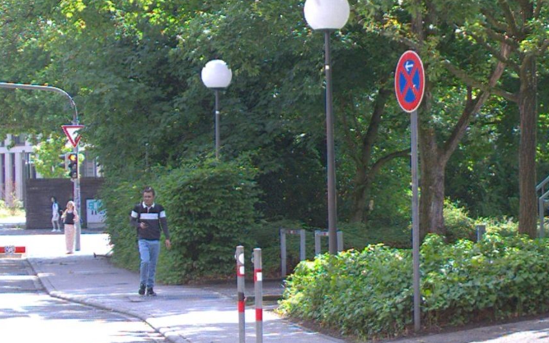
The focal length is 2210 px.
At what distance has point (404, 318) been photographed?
71.2ft

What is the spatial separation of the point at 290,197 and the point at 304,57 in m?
4.75

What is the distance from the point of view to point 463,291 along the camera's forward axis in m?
21.9

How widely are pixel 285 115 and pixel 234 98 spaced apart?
3.62ft

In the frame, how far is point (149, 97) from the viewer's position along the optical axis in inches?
1736

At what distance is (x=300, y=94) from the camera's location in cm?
4195

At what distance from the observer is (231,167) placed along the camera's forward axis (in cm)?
3903

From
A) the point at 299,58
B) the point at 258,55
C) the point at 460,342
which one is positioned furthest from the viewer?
the point at 299,58

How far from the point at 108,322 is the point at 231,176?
10.6 meters

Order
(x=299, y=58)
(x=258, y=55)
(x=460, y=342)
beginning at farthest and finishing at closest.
1. (x=299, y=58)
2. (x=258, y=55)
3. (x=460, y=342)

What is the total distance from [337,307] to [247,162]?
64.1ft

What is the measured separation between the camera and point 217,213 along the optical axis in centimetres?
3815

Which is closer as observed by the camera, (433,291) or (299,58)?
(433,291)

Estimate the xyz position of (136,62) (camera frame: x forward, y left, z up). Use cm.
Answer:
(4628, 289, 226)

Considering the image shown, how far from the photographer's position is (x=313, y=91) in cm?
3969

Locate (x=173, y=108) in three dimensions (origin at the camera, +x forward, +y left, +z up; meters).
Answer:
(44.86, 2.07, 1.27)

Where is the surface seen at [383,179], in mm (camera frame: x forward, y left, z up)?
(43047, -2129, -151)

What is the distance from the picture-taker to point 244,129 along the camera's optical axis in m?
44.0

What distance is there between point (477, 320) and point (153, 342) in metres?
3.99

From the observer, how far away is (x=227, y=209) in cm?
3826

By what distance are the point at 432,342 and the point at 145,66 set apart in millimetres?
26386

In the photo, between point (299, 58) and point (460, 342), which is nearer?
point (460, 342)
